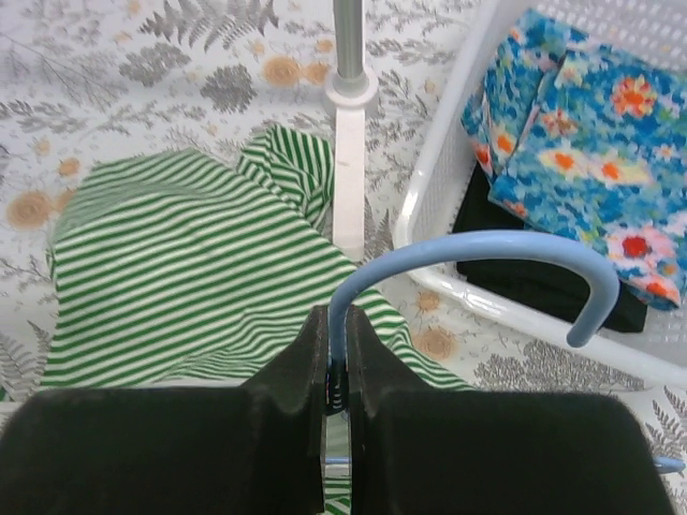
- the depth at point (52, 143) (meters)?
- 0.423 m
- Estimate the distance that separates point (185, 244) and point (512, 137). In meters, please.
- 0.311 m
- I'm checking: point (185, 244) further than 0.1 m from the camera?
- yes
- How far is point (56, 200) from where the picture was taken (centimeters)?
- 40.5 cm
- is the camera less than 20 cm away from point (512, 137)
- no
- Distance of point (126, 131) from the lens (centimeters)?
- 42.9 cm
